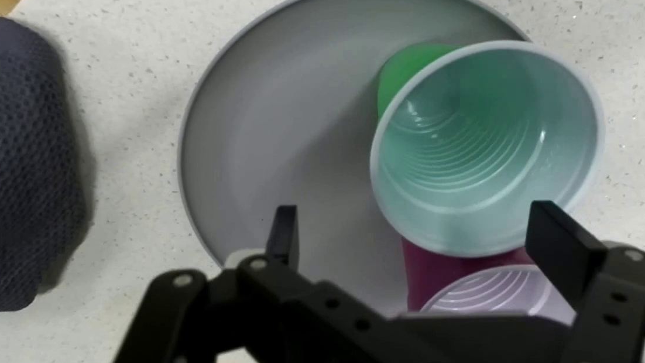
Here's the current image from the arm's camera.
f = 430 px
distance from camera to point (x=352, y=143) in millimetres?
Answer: Seen from the camera, point (x=352, y=143) lies at a depth of 294 millimetres.
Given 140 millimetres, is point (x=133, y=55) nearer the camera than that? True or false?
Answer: false
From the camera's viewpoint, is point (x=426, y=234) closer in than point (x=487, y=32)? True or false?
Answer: true
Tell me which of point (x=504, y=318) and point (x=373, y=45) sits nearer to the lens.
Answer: Between point (x=504, y=318) and point (x=373, y=45), the lens is nearest to point (x=504, y=318).
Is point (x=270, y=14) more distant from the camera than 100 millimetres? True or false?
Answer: true
